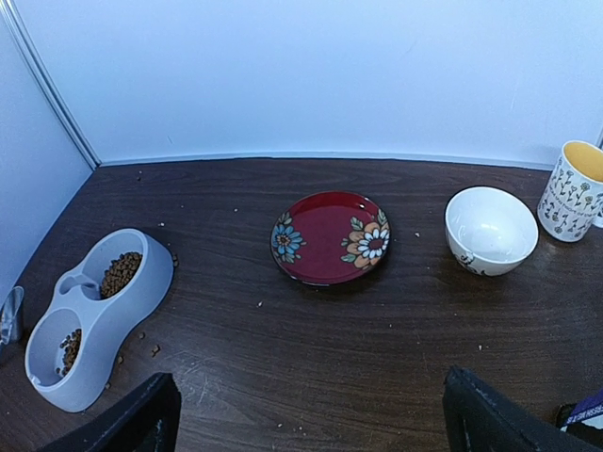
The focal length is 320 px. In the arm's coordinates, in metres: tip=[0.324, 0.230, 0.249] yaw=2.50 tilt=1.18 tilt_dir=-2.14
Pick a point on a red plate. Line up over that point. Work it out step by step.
Red plate: at (330, 239)
Where the gripper would land: (353, 442)
Gap right in the picture ~ -0.011 m
Gap up in the picture ~ 0.254 m
Picture right, in the arm's axes = (cos(yaw), sin(yaw)) = (cos(2.50), sin(2.50)) = (-0.801, 0.598)
Picture up, in the arm's axes = (-sin(yaw), cos(yaw)) = (-0.598, -0.801)
Move = gap right * picture right + gap up * picture up = -0.011 * (-0.801, 0.598) + 0.254 * (-0.598, -0.801) = (-0.143, -0.210) m
Goal = tip + move = (0.324, 0.230) + (-0.143, -0.210) = (0.181, 0.020) m
Distance to move = sqrt((-0.143)**2 + (-0.210)**2) = 0.254 m
Lined up already (within 0.02 m)? 0.254 >= 0.02, so no
